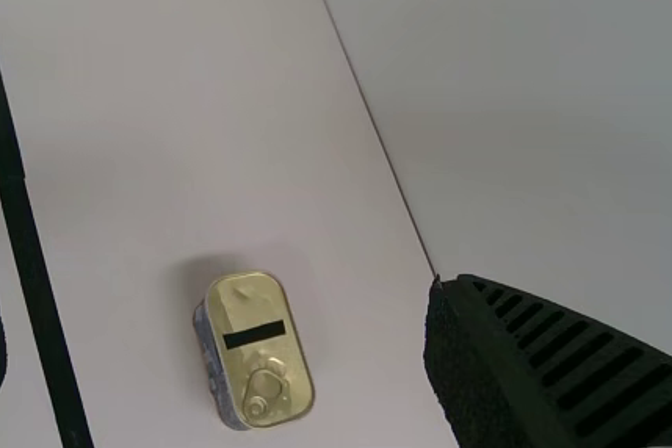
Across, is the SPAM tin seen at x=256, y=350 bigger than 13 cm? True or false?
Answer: false
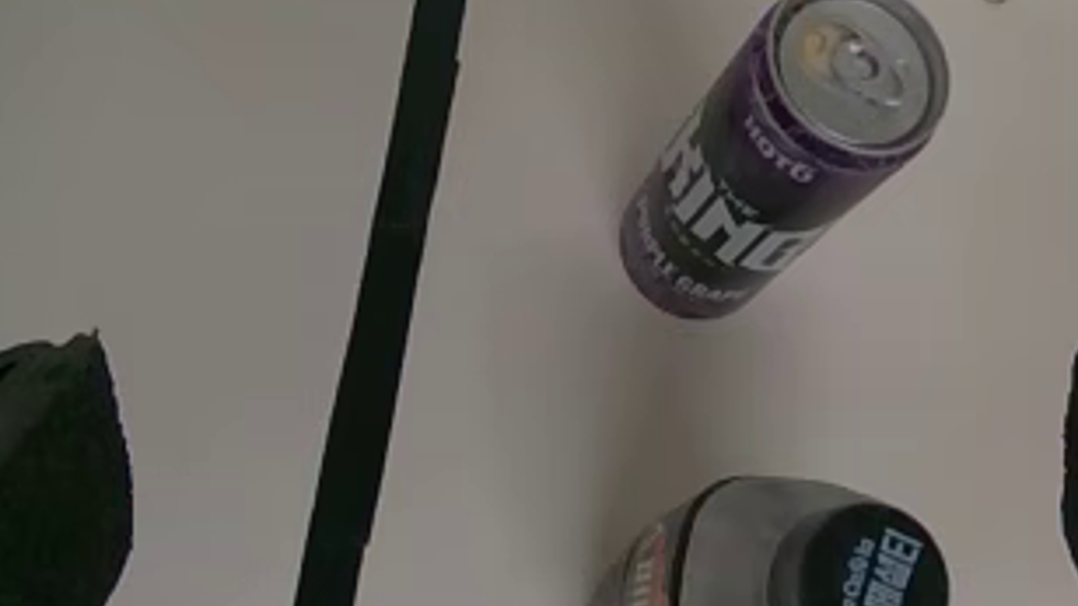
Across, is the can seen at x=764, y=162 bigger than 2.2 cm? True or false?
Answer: true
